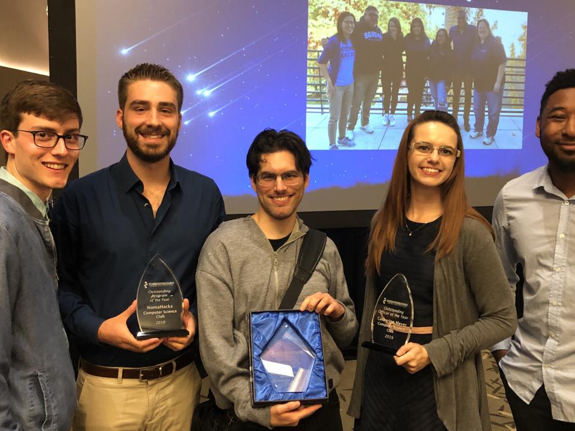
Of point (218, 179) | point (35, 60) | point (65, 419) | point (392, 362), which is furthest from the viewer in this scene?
point (35, 60)

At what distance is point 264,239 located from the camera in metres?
1.74

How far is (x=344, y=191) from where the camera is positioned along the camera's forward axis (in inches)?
180

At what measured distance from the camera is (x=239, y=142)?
418cm

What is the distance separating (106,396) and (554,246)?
166 centimetres

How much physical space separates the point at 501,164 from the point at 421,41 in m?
1.40

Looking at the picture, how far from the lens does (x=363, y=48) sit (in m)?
4.41

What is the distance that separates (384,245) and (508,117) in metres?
3.71

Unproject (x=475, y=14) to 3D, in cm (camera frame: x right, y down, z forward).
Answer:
(168, -179, 463)

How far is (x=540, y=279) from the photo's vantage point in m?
1.83

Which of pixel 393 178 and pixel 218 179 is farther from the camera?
pixel 218 179

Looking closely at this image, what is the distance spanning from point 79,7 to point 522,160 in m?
4.04

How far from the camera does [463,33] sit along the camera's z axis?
4.62 metres

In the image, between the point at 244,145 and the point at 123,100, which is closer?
the point at 123,100

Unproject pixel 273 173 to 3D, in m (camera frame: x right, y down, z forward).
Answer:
(-0.05, -0.14, 1.73)

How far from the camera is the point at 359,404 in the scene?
71.4 inches

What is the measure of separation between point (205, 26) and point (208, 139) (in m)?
0.86

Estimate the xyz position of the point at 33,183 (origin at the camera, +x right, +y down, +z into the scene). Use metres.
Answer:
(-0.70, -0.09, 1.45)

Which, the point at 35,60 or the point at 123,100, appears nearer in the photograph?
the point at 123,100

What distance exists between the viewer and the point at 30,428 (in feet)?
4.36

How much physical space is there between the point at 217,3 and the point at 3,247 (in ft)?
10.6

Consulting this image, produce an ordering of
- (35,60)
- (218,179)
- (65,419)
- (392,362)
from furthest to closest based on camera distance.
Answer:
(35,60) → (218,179) → (392,362) → (65,419)

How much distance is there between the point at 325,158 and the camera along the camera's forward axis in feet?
14.6
